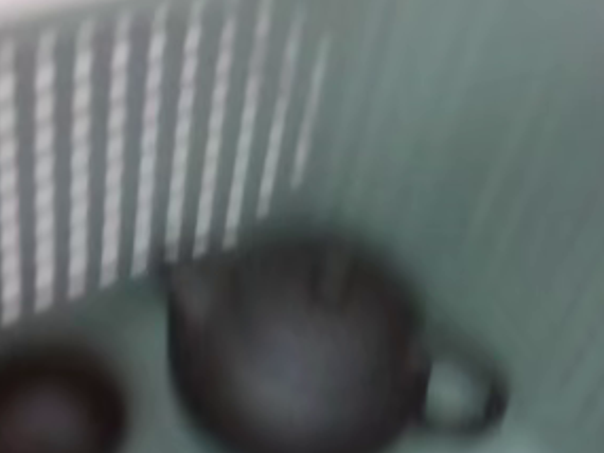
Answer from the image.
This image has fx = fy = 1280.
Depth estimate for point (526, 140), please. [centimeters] The depth is 36.6 cm.
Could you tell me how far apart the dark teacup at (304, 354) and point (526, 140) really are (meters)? The distance is about 0.089 m.
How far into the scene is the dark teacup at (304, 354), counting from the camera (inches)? 14.4 in from the camera.
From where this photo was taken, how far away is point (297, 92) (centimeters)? Maybe 37.9 cm.
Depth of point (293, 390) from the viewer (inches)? It's about 14.4 in away.
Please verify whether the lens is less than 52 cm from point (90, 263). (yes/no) Yes
